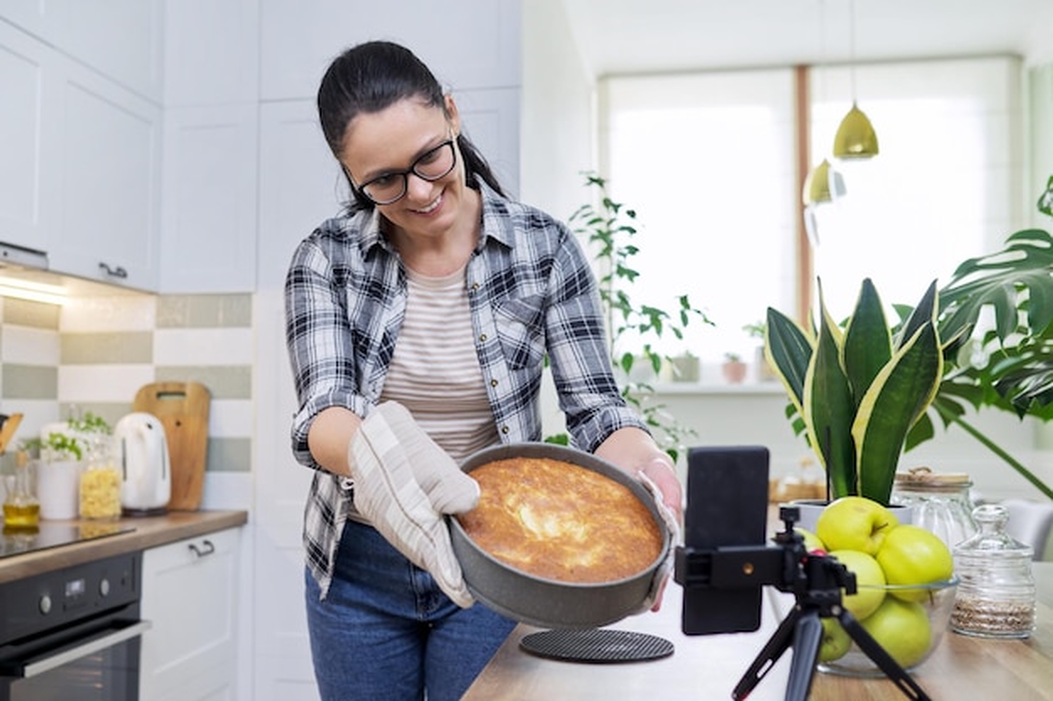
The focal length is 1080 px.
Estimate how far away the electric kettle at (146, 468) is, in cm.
288.5
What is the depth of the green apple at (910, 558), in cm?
96.9
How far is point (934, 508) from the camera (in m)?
1.308
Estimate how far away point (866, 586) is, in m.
0.960
